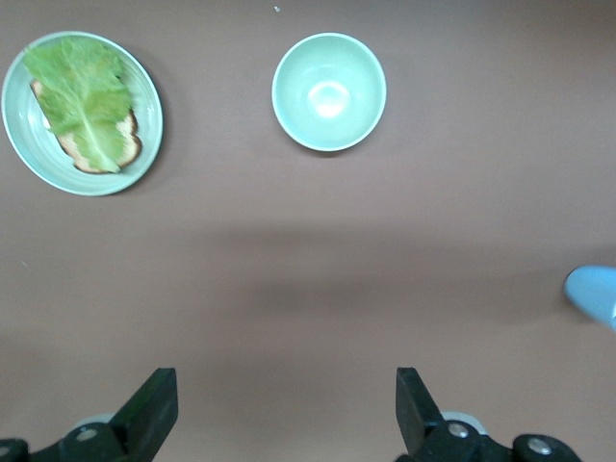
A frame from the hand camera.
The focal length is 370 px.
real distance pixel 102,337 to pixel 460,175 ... 569 millimetres
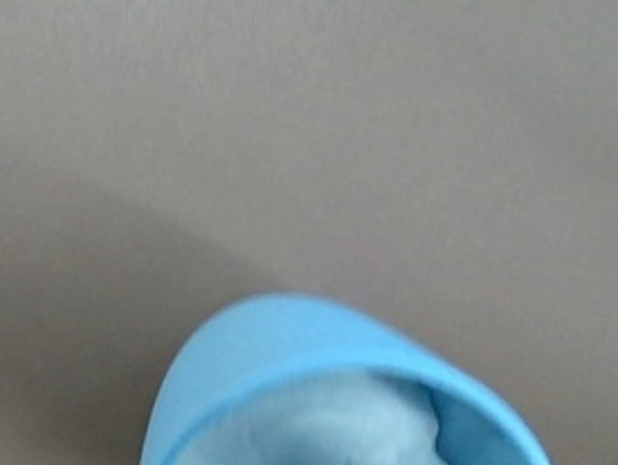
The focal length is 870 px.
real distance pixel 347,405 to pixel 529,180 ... 104 millimetres
